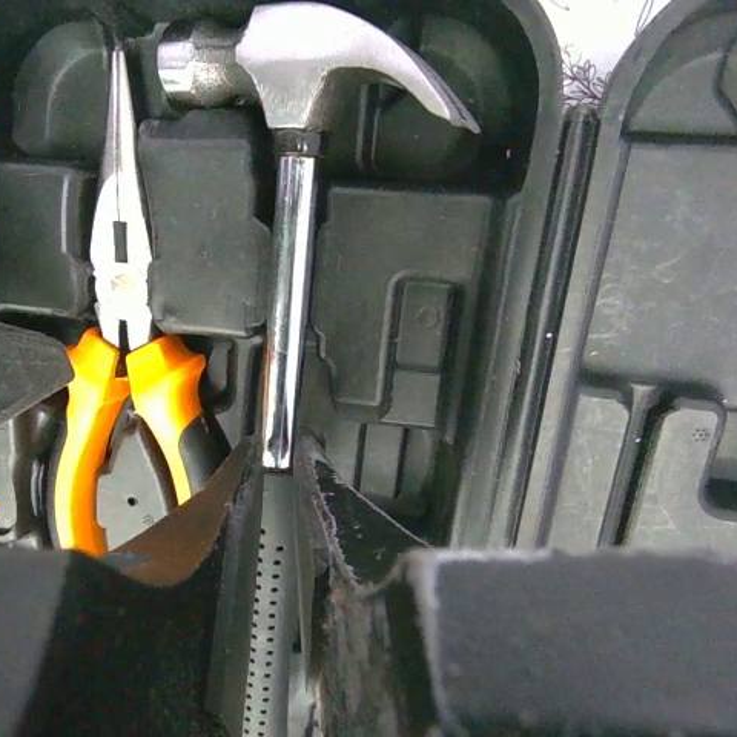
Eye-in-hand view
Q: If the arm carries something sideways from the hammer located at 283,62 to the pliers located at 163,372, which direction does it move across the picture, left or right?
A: Left
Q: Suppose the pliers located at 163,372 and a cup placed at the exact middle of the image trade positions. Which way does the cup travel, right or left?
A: Left
